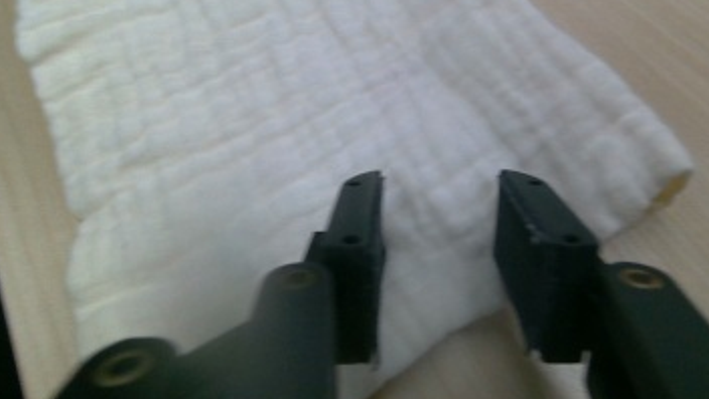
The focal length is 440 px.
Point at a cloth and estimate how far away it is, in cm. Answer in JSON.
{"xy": [280, 91], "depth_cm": 12.3}
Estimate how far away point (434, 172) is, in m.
0.100
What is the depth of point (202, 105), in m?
0.121
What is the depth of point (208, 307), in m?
0.093
